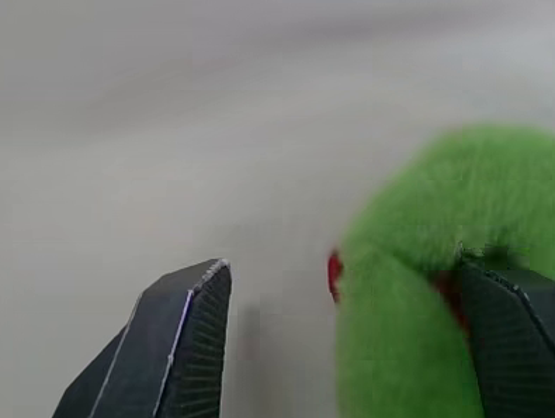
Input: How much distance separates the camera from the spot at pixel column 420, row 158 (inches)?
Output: 4.4 in
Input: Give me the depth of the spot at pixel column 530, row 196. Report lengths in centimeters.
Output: 10.2 cm
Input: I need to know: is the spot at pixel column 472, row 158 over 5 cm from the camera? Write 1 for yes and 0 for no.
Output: 1
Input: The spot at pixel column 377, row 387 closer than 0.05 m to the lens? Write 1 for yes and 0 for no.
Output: 0
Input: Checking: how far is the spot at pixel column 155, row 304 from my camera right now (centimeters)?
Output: 7.6 cm
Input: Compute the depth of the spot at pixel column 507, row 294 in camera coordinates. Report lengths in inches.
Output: 3.2 in
